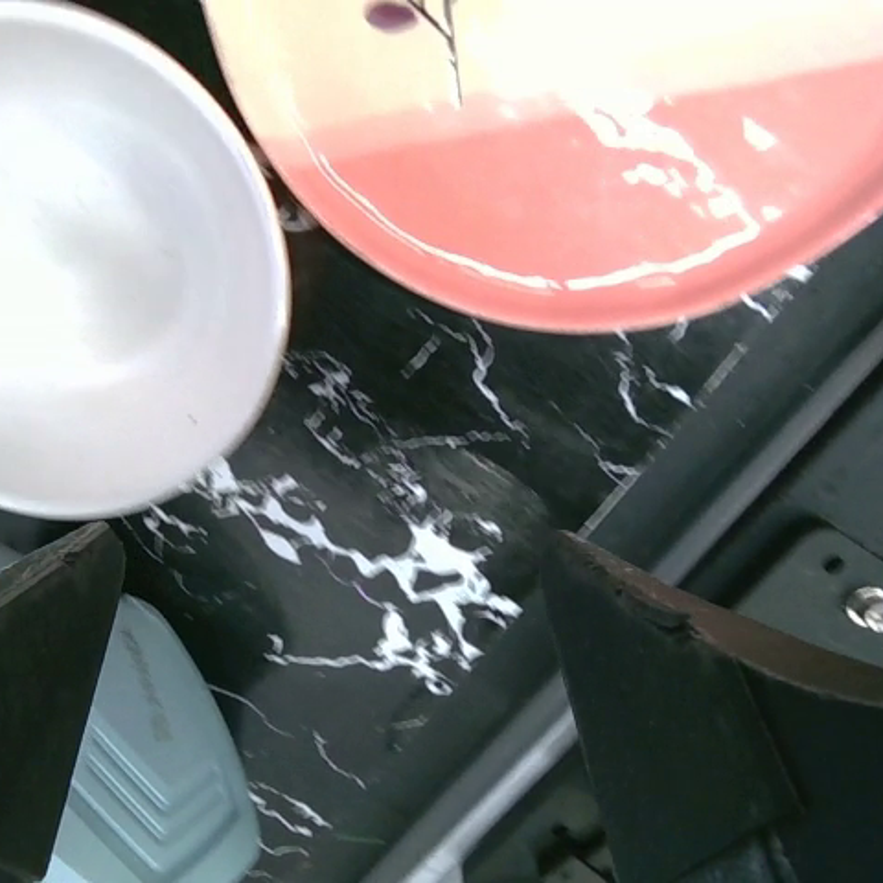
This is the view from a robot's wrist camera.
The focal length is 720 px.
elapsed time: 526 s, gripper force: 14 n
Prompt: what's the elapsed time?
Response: 526 s

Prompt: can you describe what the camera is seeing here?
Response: a white bowl and a glossy pink and cream dish sit on a black surface with white marble-like veins. a pale blue-grey plastic-looking object with ridges is at the lower left. dark gripper fingers reach in from the bottom corners, and there's a dark frame or machine part on the right.

Prompt: Could you estimate how far the white bowl @ <28, 258> is from the camera (meters)?
Response: 0.202

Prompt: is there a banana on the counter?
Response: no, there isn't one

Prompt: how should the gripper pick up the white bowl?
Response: pinch it gently by the rim, with one finger inside and one outside, and keep it level while lifting.

Prompt: Looking down the gripper's axis, how far ahead of the tips is the pink-and-cream plate @ <580, 166> (meters)?
Response: 0.104

